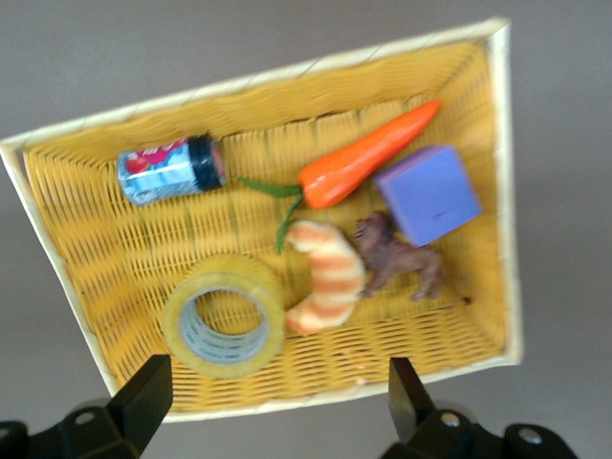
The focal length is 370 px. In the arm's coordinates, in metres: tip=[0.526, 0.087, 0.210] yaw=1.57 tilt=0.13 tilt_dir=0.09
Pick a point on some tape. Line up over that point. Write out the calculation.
Tape: at (215, 354)
Going straight down, the gripper lands at: (292, 245)
Offset right in the picture ~ -0.076 m
Offset up in the picture ~ -0.103 m
Picture right, in the arm's axes = (cos(yaw), sin(yaw)) = (cos(1.57), sin(1.57)) = (0.001, 1.000)
Picture up, in the arm's axes = (-sin(yaw), cos(yaw)) = (-1.000, 0.001)
Move = offset right * picture right + offset up * picture up = -0.076 * (0.001, 1.000) + (-0.103) * (-1.000, 0.001) = (0.103, -0.076) m
New position = tip + move = (0.526, 0.087) + (0.103, -0.076) = (0.629, 0.011) m
Length of the move = sqrt(0.103**2 + (-0.076)**2) = 0.128 m
Already lined up (within 0.02 m)? 0.128 >= 0.02, so no
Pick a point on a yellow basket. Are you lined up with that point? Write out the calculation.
Yellow basket: at (120, 255)
Going straight down, the gripper lands at: (292, 245)
Offset right in the picture ~ -0.171 m
Offset up in the picture ~ -0.012 m
Picture right, in the arm's axes = (cos(yaw), sin(yaw)) = (cos(1.57), sin(1.57)) = (0.001, 1.000)
Picture up, in the arm's axes = (-sin(yaw), cos(yaw)) = (-1.000, 0.001)
Move = offset right * picture right + offset up * picture up = -0.171 * (0.001, 1.000) + (-0.012) * (-1.000, 0.001) = (0.012, -0.171) m
New position = tip + move = (0.526, 0.087) + (0.012, -0.171) = (0.538, -0.084) m
Length of the move = sqrt(0.012**2 + (-0.171)**2) = 0.171 m
Lined up (within 0.02 m)? 0.171 >= 0.02, so no
